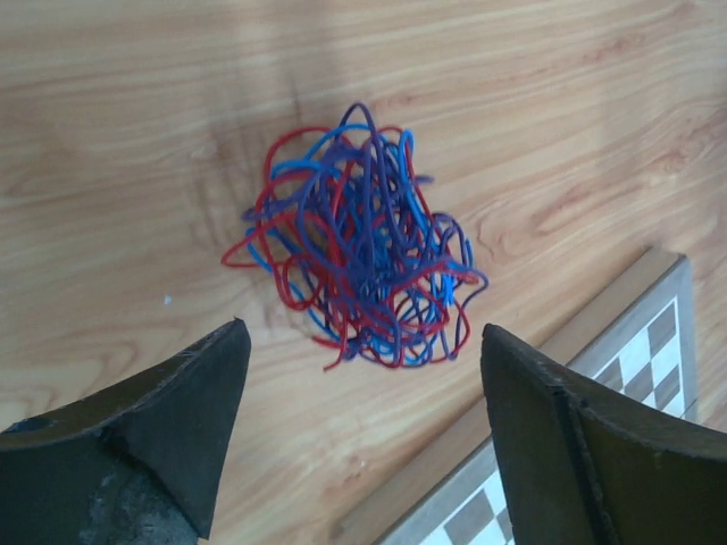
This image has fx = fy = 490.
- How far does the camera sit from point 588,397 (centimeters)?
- 9.1 centimeters
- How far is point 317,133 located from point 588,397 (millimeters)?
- 140 millimeters
